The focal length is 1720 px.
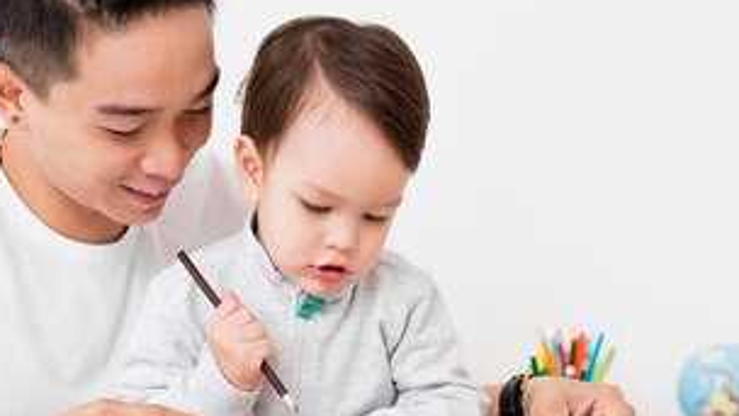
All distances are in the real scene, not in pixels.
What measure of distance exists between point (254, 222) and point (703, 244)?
0.99 m

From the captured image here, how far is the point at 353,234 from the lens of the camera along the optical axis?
1354 mm

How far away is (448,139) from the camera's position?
7.13ft

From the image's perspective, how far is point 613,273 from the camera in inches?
88.2

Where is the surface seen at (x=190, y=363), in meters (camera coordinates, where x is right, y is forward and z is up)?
(-0.14, 1.38, -0.12)

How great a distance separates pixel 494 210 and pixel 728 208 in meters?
0.33

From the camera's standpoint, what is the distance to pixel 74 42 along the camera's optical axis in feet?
4.51

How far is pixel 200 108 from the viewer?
143 cm

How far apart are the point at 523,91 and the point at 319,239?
90 cm

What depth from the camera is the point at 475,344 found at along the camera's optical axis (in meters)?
2.18

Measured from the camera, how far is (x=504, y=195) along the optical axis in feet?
7.20

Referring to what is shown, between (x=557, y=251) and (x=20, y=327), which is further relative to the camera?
(x=557, y=251)

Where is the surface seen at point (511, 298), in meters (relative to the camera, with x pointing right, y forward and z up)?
(0.18, 2.20, -0.12)

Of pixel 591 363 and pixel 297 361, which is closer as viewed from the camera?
pixel 297 361

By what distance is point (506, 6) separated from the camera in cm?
221

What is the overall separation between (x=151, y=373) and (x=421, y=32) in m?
0.90

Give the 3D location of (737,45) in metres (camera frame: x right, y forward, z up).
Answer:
(0.49, 2.29, 0.22)

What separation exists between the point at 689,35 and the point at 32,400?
3.78 feet

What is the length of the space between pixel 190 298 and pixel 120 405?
180 millimetres

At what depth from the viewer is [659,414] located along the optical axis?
224 cm

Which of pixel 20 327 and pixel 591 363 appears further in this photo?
pixel 591 363
